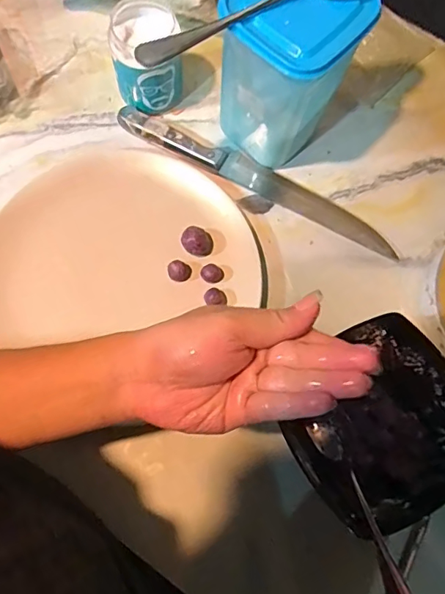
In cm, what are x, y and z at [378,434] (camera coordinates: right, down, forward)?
(12.6, 11.2, 40.3)

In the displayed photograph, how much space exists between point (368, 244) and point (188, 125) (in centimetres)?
21.7

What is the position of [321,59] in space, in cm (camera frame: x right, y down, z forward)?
(6.9, -16.7, 35.2)

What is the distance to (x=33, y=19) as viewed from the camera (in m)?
0.519

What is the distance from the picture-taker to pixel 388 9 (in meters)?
0.519

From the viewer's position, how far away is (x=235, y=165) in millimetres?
483

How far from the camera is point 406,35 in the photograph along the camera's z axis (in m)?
0.528

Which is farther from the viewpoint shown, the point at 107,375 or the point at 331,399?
the point at 107,375

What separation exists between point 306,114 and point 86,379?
29.7 cm

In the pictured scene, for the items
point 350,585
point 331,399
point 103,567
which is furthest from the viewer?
point 350,585

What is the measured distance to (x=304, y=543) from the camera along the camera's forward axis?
0.430 m

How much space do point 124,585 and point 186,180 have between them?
346 millimetres

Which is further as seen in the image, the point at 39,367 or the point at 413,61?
the point at 413,61

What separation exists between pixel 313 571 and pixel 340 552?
0.094 feet

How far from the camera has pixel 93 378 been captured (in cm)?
29.3

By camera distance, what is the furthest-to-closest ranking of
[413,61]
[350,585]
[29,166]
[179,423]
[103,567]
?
1. [413,61]
2. [29,166]
3. [350,585]
4. [103,567]
5. [179,423]

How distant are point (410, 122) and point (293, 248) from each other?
0.614 ft

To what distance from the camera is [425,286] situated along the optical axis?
459mm

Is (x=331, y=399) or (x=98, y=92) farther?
(x=98, y=92)

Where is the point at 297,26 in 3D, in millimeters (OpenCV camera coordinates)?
(53, -192, 354)

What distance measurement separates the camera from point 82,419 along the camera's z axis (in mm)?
298

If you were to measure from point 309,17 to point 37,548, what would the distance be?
0.392 metres

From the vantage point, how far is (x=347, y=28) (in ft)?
1.172
